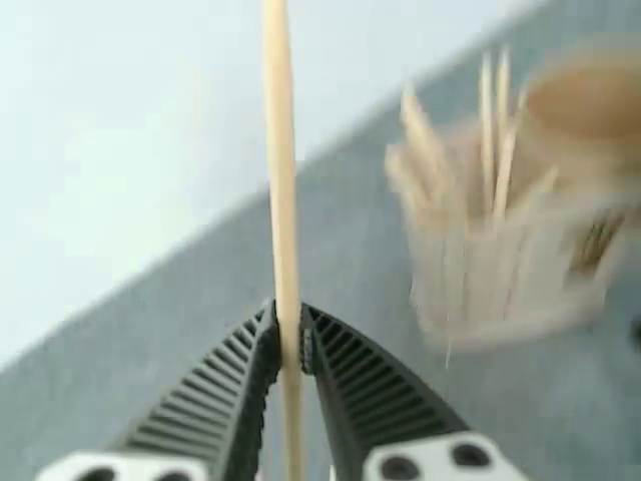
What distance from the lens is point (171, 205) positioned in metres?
0.462

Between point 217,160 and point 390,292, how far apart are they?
216 millimetres

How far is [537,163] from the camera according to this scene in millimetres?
263

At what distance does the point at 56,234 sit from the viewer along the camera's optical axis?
41.5cm

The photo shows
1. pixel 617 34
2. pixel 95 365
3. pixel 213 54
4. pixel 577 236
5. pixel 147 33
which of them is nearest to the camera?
pixel 577 236

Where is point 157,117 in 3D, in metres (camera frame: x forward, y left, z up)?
(0.401, 0.143, 0.108)

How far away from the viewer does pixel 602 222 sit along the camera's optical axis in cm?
26.3

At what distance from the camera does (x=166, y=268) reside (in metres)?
0.498

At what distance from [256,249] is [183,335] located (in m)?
0.113

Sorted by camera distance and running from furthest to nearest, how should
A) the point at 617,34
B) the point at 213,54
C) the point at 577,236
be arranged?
the point at 617,34
the point at 213,54
the point at 577,236

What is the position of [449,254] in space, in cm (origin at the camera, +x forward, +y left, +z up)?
(26.6, -7.6, -0.8)

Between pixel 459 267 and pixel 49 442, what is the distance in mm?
395

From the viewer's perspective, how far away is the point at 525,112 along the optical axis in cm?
26.7

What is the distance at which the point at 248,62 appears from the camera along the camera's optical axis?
414 millimetres

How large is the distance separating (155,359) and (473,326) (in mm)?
293

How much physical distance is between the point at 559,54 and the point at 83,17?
49.2 centimetres

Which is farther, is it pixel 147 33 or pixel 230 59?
pixel 230 59

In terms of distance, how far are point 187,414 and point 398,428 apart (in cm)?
4.0

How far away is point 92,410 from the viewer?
0.420 meters

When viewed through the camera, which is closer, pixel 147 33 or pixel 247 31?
pixel 147 33

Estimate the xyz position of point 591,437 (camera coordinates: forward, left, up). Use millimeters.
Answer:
(315, -190, -137)

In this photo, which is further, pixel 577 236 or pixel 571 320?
pixel 571 320

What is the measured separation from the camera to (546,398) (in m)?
0.336
